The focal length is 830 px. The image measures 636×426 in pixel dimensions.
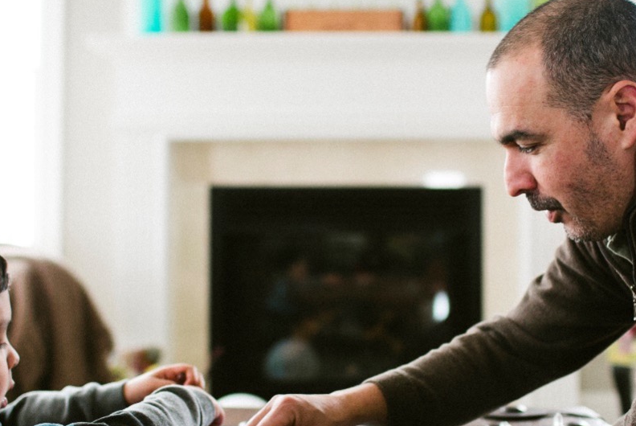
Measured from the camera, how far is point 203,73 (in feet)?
12.3

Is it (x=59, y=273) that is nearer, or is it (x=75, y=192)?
(x=59, y=273)

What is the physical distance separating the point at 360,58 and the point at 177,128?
34.3 inches

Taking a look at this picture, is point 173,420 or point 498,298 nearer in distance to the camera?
point 173,420

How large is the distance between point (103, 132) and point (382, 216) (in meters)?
1.35

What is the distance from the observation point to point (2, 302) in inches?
44.3

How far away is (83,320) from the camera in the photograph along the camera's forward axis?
3.27 metres

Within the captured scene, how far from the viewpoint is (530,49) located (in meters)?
1.13

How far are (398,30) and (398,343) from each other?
1.41 metres

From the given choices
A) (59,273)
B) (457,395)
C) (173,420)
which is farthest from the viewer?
(59,273)

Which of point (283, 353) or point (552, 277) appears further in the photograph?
point (283, 353)

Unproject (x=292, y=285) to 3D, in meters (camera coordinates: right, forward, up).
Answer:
(-0.11, 3.85, -0.34)

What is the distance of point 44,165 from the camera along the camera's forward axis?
3.95 meters

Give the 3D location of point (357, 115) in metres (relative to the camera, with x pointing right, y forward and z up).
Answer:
(0.18, 3.71, 0.43)

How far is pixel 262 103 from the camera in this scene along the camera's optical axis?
375cm

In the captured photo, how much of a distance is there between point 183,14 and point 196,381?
2.62 metres

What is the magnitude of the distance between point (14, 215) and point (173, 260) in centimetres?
81

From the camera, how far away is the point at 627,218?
1.12m

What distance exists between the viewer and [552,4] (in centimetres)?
114

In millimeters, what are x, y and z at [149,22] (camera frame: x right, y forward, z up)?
(-728, 3703, 825)

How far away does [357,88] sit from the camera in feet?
12.1

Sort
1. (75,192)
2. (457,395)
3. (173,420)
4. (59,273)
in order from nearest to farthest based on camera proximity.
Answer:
(173,420)
(457,395)
(59,273)
(75,192)

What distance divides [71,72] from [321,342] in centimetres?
170
